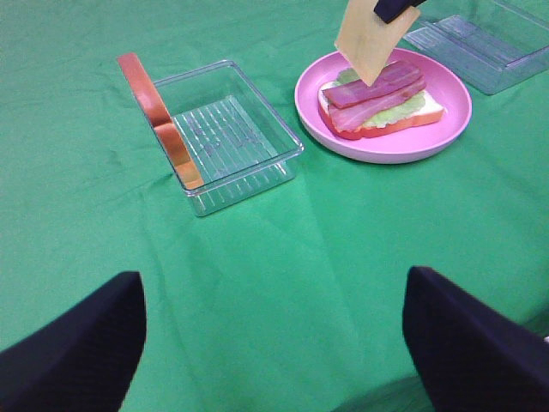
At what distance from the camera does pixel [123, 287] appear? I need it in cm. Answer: About 10.5 centimetres from the camera.
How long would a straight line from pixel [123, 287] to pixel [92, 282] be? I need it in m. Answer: Roughly 0.327 metres in a straight line.
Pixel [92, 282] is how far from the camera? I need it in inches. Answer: Approximately 15.6 inches.
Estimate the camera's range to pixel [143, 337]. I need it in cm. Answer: That's 11.9 centimetres.
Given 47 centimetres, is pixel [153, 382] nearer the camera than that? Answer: yes
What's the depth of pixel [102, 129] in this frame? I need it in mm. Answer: Roughly 540 millimetres from the viewpoint.
